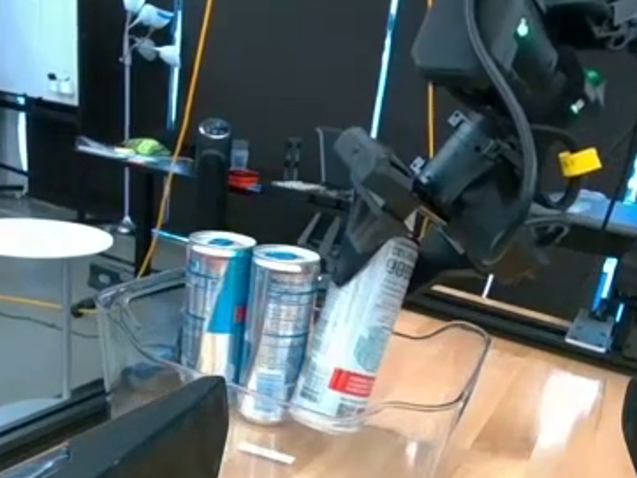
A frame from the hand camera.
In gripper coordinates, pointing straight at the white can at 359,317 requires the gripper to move down.
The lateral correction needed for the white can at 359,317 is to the left.
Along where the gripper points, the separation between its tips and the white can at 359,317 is 233 millimetres.
